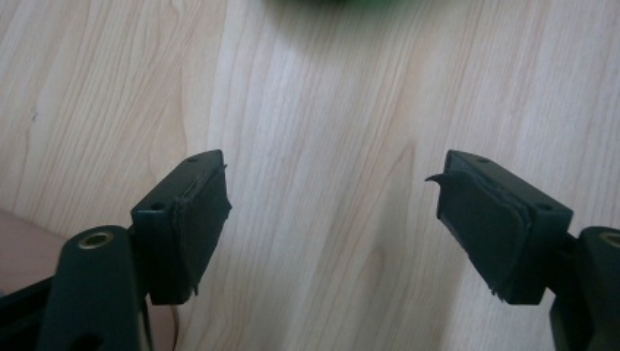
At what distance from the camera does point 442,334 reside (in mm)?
132

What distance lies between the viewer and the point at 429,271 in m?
0.137

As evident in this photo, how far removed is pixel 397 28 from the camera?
0.518 feet

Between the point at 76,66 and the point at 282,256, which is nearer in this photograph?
the point at 282,256

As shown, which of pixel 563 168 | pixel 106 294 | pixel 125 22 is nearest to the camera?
pixel 106 294

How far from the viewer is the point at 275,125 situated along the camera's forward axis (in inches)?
6.47

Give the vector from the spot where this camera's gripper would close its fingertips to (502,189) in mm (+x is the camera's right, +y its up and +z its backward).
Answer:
(36, -1, 36)

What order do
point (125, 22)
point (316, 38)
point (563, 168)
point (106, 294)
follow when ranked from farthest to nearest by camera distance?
point (125, 22) > point (316, 38) > point (563, 168) > point (106, 294)

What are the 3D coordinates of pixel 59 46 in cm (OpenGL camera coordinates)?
(-16.8, 8.7, -21.0)

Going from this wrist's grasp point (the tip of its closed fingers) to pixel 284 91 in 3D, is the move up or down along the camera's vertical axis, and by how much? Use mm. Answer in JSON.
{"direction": "up", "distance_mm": 46}

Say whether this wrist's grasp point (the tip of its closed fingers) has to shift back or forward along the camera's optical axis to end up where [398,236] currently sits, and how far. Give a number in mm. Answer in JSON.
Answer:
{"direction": "forward", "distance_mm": 30}

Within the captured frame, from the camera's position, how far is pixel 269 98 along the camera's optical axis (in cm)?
16.8

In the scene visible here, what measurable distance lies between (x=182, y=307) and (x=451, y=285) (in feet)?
0.422

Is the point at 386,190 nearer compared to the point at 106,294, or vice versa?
the point at 106,294

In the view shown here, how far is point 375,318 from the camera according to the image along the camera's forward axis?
13.8cm

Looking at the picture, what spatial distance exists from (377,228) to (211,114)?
107mm

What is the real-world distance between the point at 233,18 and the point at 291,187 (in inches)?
4.17

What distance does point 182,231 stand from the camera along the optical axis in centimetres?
7.3

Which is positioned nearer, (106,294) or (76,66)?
(106,294)

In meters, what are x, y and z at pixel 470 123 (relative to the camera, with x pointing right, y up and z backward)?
(0.072, 0.024, -0.143)

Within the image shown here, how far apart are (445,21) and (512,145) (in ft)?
0.222

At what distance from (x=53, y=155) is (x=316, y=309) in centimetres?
18.5

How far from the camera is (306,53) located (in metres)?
0.167

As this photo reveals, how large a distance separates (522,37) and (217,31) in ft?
0.516

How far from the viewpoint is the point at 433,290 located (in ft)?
0.443

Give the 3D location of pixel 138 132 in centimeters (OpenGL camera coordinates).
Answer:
(-10.0, 2.5, -18.3)

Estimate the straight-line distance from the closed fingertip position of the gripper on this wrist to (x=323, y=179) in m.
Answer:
0.042
